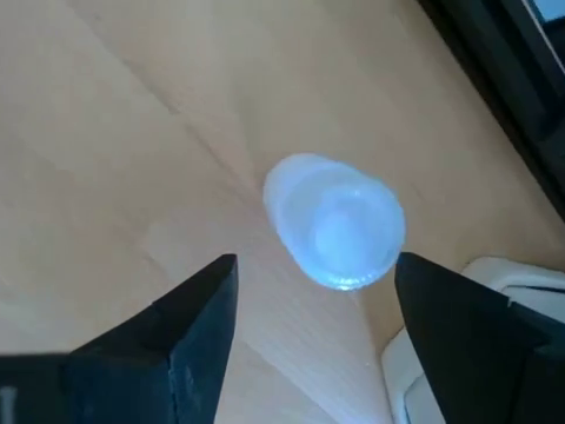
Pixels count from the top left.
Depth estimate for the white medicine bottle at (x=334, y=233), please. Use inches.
About 4.0 in from the camera.
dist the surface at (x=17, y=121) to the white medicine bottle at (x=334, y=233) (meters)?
About 0.122 m apart.
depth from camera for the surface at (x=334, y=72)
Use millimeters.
Estimated at 148 mm.
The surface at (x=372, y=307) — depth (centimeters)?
Close to 17.6 cm.
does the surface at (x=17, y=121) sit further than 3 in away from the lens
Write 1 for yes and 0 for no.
1
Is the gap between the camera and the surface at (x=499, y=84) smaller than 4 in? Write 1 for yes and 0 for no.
0
